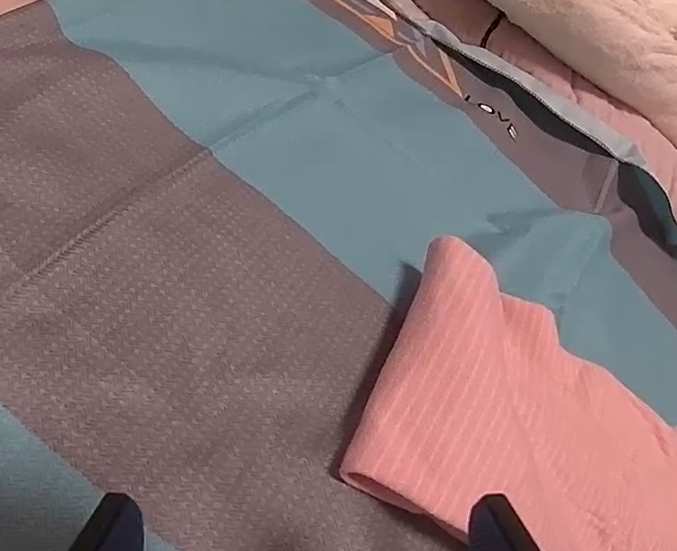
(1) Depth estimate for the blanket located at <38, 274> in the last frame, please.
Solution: 0.194 metres.
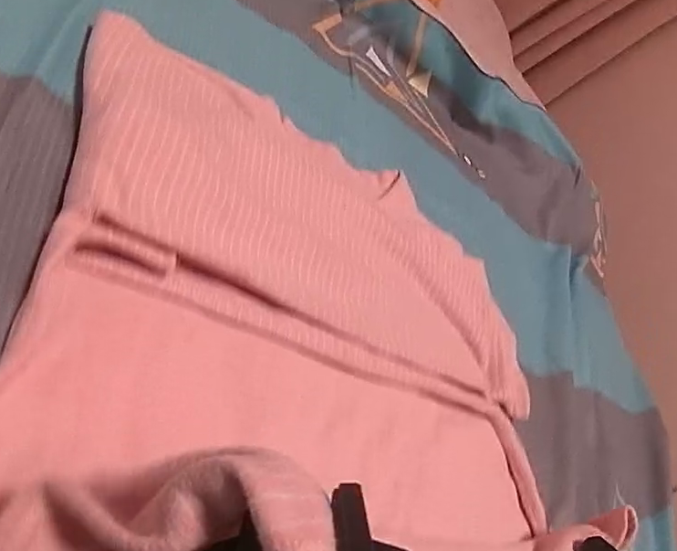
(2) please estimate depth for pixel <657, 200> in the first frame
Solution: 0.527 metres.
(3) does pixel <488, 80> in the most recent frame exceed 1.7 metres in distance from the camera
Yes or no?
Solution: No.
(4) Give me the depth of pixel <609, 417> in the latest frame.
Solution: 0.615 metres.
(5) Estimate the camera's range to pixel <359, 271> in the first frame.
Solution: 0.282 metres.
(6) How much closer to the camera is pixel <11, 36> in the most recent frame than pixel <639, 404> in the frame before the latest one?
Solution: 0.122 metres.
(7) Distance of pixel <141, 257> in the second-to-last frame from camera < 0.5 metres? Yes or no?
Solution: Yes.
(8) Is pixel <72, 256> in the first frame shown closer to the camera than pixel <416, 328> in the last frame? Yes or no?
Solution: Yes.
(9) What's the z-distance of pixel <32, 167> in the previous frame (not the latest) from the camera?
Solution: 0.219 metres.
